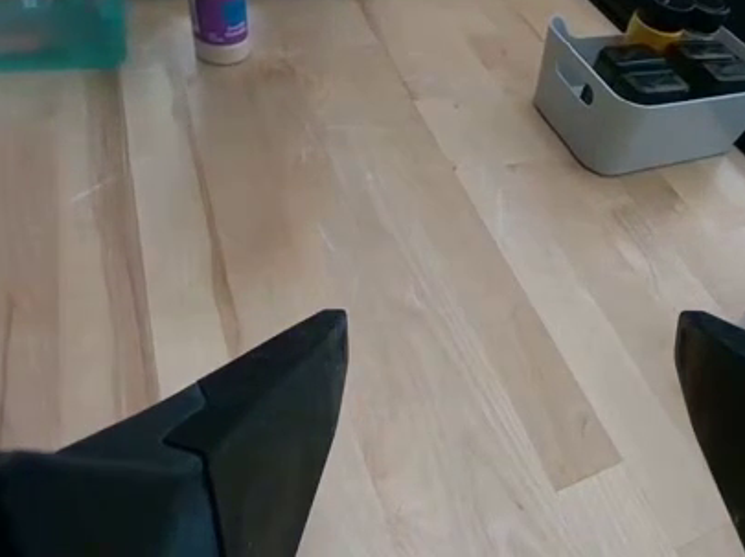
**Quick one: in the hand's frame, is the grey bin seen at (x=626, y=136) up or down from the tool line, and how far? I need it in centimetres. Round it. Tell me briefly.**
Shift 4 cm down.

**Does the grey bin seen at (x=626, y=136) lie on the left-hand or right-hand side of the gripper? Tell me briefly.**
Right, I think.

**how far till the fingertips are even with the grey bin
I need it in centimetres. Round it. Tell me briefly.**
Around 39 cm to go.

